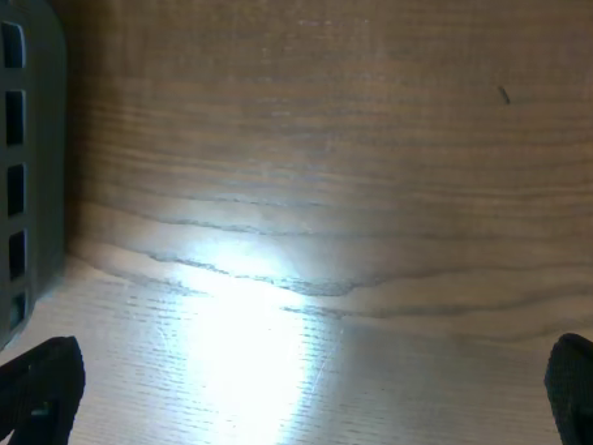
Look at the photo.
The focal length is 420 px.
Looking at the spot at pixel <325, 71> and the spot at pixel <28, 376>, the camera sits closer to the spot at pixel <28, 376>.
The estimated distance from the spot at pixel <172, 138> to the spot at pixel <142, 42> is 5.5 centimetres.
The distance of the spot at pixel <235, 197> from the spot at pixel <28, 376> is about 18.4 centimetres.
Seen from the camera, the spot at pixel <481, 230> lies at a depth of 23.2 centimetres.
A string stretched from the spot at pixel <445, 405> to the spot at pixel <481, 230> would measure 11.8 centimetres.
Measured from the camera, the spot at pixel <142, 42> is 23.9 centimetres away.
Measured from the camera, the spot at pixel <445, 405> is 26.6 centimetres away.
